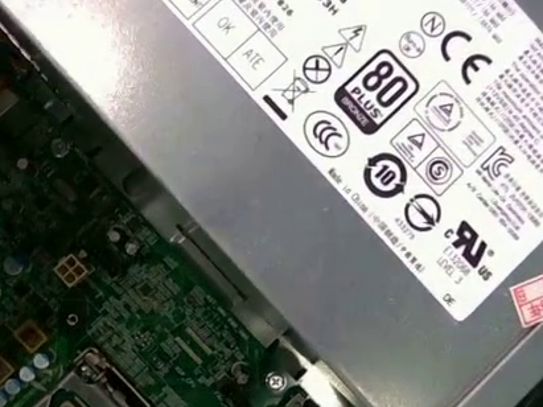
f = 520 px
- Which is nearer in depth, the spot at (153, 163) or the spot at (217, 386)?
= spot at (153, 163)
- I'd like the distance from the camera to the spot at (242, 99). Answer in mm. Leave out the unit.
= 81
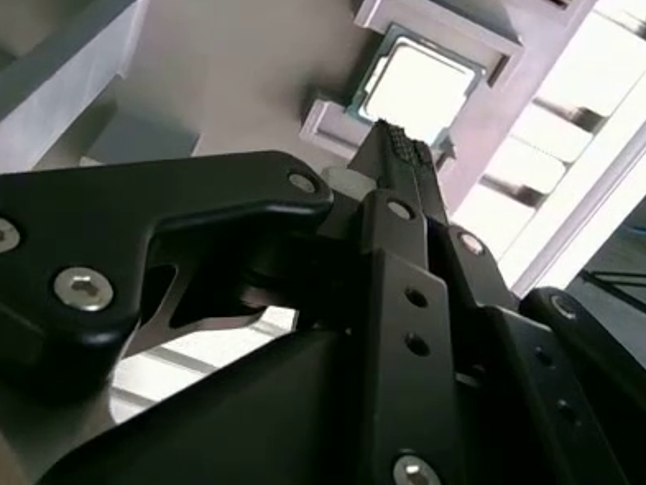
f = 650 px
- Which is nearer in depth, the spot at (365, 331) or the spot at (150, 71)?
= spot at (365, 331)
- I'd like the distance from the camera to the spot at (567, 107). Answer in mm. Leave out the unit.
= 249
